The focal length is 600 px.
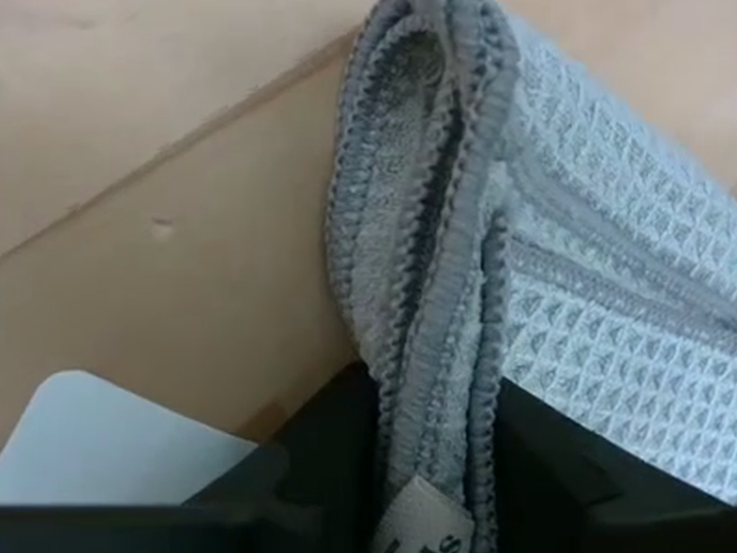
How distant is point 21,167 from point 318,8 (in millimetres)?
49

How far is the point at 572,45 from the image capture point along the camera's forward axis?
0.125m

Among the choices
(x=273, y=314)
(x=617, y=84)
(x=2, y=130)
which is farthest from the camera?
(x=617, y=84)

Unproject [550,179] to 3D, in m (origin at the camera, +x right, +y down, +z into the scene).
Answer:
(0.033, -0.018, 0.110)

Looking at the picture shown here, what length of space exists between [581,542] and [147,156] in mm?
71

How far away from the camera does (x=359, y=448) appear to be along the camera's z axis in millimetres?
75

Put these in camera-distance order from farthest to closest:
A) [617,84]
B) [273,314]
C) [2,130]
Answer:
[617,84], [273,314], [2,130]

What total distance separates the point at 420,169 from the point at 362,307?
2.3cm

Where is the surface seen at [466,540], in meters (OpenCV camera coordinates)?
(0.013, 0.036, 0.081)

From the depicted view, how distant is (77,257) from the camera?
0.080 metres

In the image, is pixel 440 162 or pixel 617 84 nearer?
pixel 440 162

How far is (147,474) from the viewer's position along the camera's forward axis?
8.6 cm

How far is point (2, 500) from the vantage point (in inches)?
3.03

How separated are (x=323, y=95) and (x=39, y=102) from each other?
4.1cm

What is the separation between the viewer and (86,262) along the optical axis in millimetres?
81

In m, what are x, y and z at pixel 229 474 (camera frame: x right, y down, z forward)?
(-0.015, 0.021, 0.064)

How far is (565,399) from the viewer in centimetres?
12.1

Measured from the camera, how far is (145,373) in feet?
0.280

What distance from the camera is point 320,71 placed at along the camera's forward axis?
9.5 cm

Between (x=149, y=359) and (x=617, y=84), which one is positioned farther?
(x=617, y=84)

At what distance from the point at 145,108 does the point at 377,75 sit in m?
0.034

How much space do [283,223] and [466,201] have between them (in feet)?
0.098
